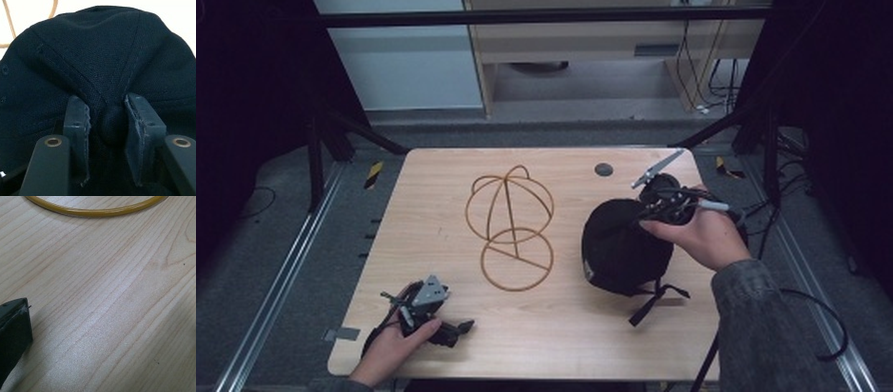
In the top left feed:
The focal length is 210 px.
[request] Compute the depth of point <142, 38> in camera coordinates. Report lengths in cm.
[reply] 12
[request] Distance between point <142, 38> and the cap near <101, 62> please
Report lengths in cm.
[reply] 3
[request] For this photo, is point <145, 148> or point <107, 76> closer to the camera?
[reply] point <145, 148>
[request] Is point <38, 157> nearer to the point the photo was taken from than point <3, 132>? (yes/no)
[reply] yes
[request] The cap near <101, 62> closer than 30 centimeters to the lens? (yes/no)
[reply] yes
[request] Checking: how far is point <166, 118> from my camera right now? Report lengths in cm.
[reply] 12
